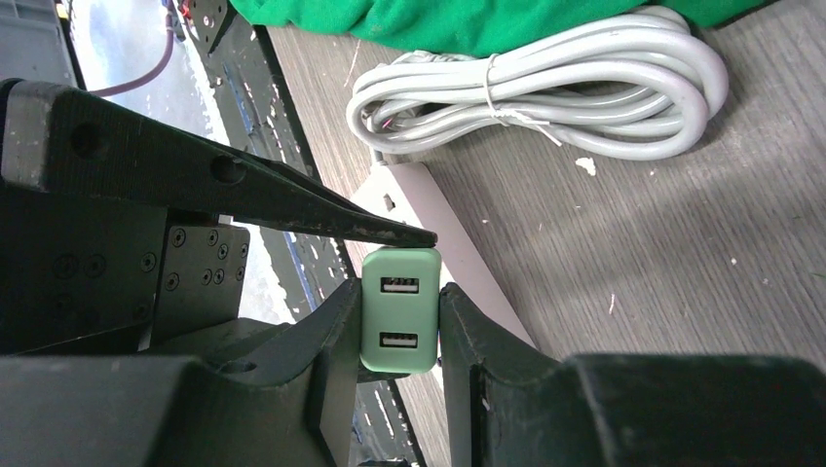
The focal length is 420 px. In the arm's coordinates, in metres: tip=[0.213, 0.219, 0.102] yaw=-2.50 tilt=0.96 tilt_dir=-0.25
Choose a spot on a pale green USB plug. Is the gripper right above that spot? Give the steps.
Pale green USB plug: pixel (399, 269)
Where the gripper would land: (523, 247)
Offset right in the picture ≈ 0.009 m (measured parallel to the ground, though from here the point appears left of the landing spot)
Offset up in the picture ≈ 0.011 m (measured parallel to the ground, though from here the point appears below the landing spot)
Picture right, in the arm's axes = (cos(yaw), sin(yaw)) = (cos(-2.50), sin(-2.50)) = (-0.801, -0.598)
Picture up, in the arm's axes = (-sin(yaw), cos(yaw)) = (0.598, -0.801)
Move = offset right × picture right + offset up × picture up = 0.009 × (-0.801, -0.598) + 0.011 × (0.598, -0.801) = (-0.001, -0.014) m
Target = tip + move = (0.213, 0.219) + (-0.001, -0.014) = (0.212, 0.205) m
Distance to move = √((-0.001)² + (-0.014)²) = 0.014 m
Lined up (within 0.02 m)? 0.014 < 0.02, so yes
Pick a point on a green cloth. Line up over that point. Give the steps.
Green cloth: pixel (477, 28)
Where the gripper would land: (523, 247)
Offset right in the picture ≈ -0.017 m
Offset up in the picture ≈ 0.105 m
Picture right, in the arm's axes = (cos(yaw), sin(yaw)) = (cos(-2.50), sin(-2.50)) = (-0.801, -0.598)
Picture up, in the arm's axes = (-sin(yaw), cos(yaw)) = (0.598, -0.801)
Move = offset right × picture right + offset up × picture up = -0.017 × (-0.801, -0.598) + 0.105 × (0.598, -0.801) = (0.076, -0.074) m
Target = tip + move = (0.213, 0.219) + (0.076, -0.074) = (0.289, 0.145) m
Distance to move = √(0.076² + (-0.074)²) = 0.106 m
Lined up before moving (within 0.02 m)? 0.106 ≥ 0.02, so no
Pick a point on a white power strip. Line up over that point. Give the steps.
White power strip: pixel (399, 195)
Where the gripper would land: (523, 247)
Offset right in the picture ≈ -0.061 m
Offset up in the picture ≈ 0.025 m
Picture right, in the arm's axes = (cos(yaw), sin(yaw)) = (cos(-2.50), sin(-2.50)) = (-0.801, -0.598)
Picture up, in the arm's axes = (-sin(yaw), cos(yaw)) = (0.598, -0.801)
Move = offset right × picture right + offset up × picture up = -0.061 × (-0.801, -0.598) + 0.025 × (0.598, -0.801) = (0.064, 0.016) m
Target = tip + move = (0.213, 0.219) + (0.064, 0.016) = (0.277, 0.235) m
Distance to move = √(0.064² + 0.016²) = 0.066 m
Lined up before moving (within 0.02 m)? 0.066 ≥ 0.02, so no
